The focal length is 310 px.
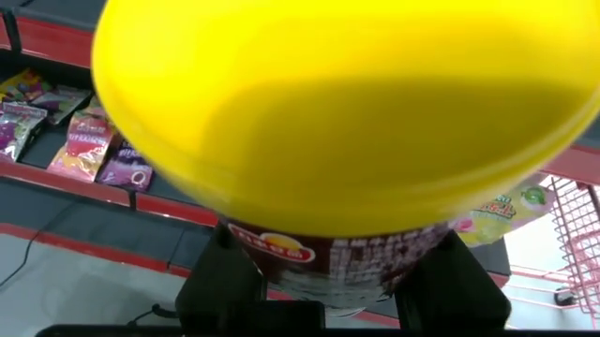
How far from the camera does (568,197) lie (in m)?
0.642

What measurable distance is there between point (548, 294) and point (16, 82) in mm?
1879

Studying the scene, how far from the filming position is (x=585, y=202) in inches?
23.75

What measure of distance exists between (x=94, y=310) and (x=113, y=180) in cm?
58.7

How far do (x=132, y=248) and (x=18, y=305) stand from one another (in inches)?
15.38

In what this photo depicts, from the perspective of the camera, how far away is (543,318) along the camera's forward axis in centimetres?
114.0

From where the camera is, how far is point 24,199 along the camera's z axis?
104.5cm

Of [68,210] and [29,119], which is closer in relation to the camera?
[29,119]

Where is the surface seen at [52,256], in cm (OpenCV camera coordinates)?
(-83.7, 29.7, 106.9)

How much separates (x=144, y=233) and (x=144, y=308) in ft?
0.804

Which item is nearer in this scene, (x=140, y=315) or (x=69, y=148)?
(x=69, y=148)

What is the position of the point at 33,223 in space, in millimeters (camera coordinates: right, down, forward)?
(-857, 171, 1014)

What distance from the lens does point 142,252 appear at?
1.008 m

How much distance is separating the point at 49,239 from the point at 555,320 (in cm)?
179.8

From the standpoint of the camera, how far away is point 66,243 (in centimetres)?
101.6

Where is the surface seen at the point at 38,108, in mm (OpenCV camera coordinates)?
(-633, -154, 763)

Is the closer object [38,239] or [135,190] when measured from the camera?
[135,190]

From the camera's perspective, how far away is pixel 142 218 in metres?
1.059

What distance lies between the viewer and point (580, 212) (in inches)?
24.02

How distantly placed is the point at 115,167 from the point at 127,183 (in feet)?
0.179

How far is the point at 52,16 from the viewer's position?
358mm
